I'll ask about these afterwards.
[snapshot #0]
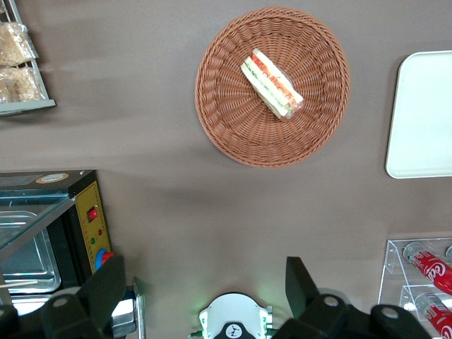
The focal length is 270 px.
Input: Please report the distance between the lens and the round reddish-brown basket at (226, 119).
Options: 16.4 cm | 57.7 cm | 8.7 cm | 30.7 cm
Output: 57.7 cm
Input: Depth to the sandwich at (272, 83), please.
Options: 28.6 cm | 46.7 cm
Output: 46.7 cm
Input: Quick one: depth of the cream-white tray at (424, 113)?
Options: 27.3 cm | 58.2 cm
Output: 58.2 cm
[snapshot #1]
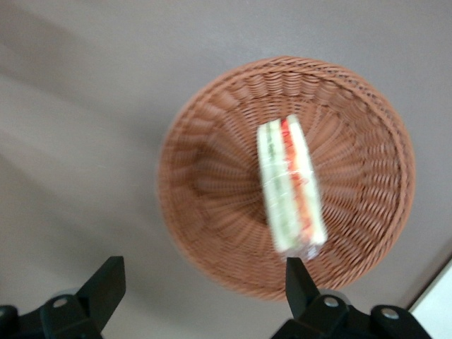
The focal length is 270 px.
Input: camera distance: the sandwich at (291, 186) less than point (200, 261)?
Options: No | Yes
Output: Yes
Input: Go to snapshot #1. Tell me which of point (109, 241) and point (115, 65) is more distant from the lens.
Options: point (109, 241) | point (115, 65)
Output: point (109, 241)
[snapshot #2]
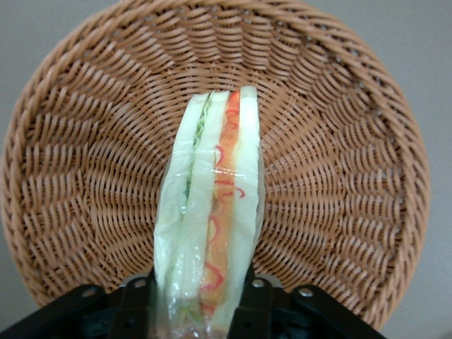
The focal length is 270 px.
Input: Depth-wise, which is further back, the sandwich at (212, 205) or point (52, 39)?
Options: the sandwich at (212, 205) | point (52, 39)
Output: point (52, 39)
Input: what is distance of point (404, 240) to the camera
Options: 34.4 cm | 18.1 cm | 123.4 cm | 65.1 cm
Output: 18.1 cm
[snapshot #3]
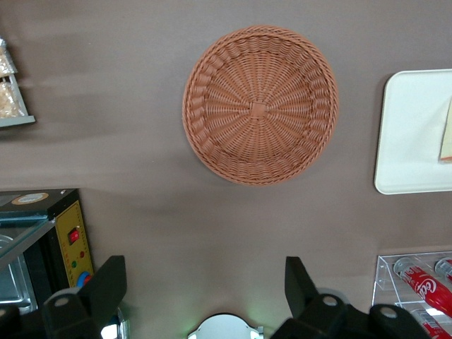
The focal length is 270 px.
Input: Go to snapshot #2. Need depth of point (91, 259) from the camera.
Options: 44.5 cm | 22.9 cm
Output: 22.9 cm
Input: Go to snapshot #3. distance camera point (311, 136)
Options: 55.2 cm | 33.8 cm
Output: 55.2 cm
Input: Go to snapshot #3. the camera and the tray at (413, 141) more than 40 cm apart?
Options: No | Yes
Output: Yes
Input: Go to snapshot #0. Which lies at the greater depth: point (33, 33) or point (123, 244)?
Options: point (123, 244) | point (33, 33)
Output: point (123, 244)
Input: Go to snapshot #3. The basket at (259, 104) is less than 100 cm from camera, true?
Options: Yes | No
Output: Yes
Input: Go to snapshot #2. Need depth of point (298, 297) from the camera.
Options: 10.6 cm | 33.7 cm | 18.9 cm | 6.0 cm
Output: 10.6 cm
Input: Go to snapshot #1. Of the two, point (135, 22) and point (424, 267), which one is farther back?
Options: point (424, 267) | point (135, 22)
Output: point (424, 267)
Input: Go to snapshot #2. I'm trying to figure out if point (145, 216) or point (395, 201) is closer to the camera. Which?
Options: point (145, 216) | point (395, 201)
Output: point (395, 201)
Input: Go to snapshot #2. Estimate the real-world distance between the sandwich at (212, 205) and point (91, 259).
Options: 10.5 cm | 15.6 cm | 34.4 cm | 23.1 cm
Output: 15.6 cm
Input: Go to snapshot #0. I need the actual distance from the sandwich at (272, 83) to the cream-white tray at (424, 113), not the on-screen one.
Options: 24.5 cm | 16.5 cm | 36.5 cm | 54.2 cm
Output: 36.5 cm
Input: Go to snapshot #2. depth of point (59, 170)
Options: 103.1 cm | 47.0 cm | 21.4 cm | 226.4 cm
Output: 21.4 cm
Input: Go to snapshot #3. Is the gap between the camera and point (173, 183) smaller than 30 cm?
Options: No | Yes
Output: No
